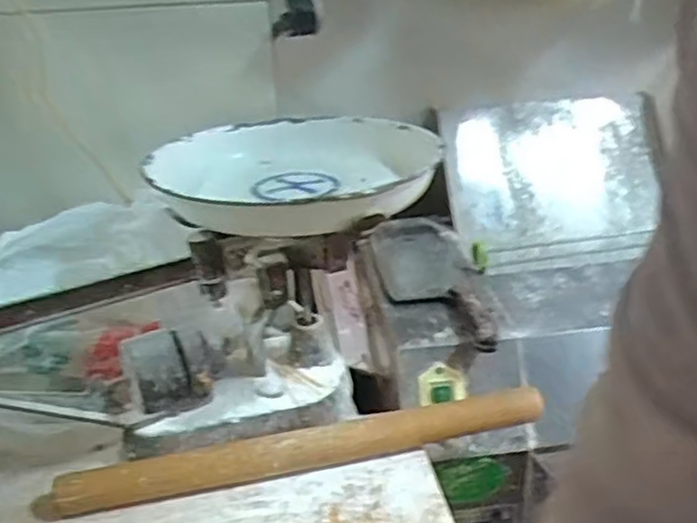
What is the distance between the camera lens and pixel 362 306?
2.985ft

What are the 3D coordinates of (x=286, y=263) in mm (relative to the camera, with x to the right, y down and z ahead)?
(-53, 2, 609)

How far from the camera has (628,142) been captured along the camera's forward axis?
109.3 cm

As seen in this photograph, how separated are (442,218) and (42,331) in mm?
587

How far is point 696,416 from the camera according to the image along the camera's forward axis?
10.61 inches

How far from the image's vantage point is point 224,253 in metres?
0.635

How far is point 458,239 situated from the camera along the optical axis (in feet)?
3.302

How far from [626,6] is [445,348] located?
0.572m

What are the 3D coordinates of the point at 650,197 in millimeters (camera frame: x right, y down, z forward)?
(440, -94, 1035)

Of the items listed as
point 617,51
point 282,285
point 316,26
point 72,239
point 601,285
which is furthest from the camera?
point 617,51

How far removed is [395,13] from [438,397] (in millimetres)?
518

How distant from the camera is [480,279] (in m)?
0.889

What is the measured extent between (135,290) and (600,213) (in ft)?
2.380

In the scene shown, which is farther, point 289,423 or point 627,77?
point 627,77

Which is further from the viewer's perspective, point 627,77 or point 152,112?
point 627,77

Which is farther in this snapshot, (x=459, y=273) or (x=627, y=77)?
(x=627, y=77)

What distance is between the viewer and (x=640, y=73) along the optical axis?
109.2 cm

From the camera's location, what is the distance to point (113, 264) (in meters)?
0.715

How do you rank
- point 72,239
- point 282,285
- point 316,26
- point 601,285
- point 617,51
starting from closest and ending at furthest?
1. point 282,285
2. point 72,239
3. point 316,26
4. point 601,285
5. point 617,51

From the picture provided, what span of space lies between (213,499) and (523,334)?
371 millimetres

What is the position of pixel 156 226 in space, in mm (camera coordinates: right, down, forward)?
(-196, -35, 724)

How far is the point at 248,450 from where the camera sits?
25.11 inches

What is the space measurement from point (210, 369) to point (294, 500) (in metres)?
0.137
